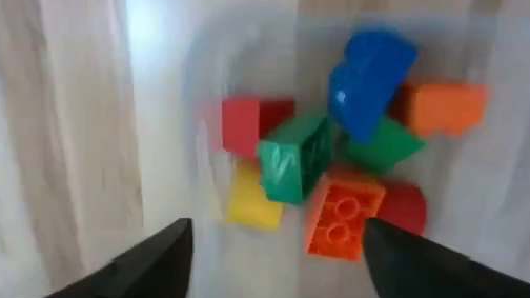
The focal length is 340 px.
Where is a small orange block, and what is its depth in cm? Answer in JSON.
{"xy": [349, 194], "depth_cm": 18.0}
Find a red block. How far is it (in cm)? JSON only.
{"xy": [403, 211], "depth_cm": 18.8}
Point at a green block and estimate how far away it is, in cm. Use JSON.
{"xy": [296, 147], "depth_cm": 14.5}
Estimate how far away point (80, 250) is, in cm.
22.5
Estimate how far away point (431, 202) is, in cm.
21.5
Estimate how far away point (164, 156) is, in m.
0.201
